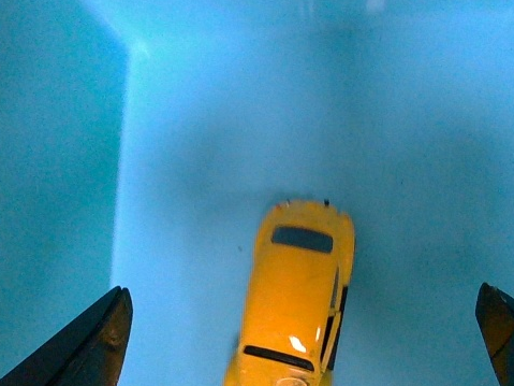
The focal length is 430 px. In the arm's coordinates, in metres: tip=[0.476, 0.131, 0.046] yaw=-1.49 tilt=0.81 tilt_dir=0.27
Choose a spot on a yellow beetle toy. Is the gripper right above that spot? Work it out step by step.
Yellow beetle toy: pixel (292, 317)
Spot straight below the gripper: (312, 302)
Error right in the picture ≈ -0.009 m
Error up in the picture ≈ -0.006 m
Picture right, in the arm's axes = (cos(yaw), sin(yaw)) = (cos(-1.49), sin(-1.49)) = (0.081, -0.997)
Picture up, in the arm's axes = (-sin(yaw), cos(yaw)) = (0.997, 0.081)
Move = error right * picture right + error up * picture up = -0.009 * (0.081, -0.997) + (-0.006) * (0.997, 0.081) = (-0.007, 0.008) m
Goal = tip + move = (0.476, 0.131) + (-0.007, 0.008) = (0.469, 0.139) m
Length of the move = sqrt((-0.007)^2 + 0.008^2) = 0.011 m
Lined up (within 0.02 m)? 0.011 < 0.02, so yes
